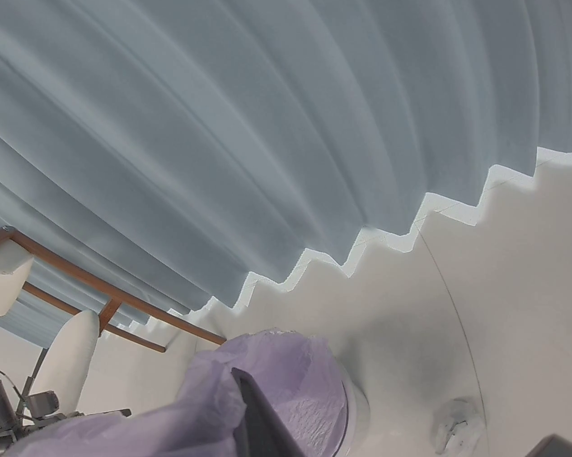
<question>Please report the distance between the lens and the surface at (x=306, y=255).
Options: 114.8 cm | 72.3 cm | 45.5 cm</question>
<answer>72.3 cm</answer>
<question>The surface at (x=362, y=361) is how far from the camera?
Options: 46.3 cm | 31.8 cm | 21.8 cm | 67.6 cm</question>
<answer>46.3 cm</answer>
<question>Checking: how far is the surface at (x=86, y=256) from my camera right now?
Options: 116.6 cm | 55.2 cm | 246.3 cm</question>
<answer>55.2 cm</answer>
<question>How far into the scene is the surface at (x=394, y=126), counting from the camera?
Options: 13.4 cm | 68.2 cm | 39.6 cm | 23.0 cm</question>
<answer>39.6 cm</answer>
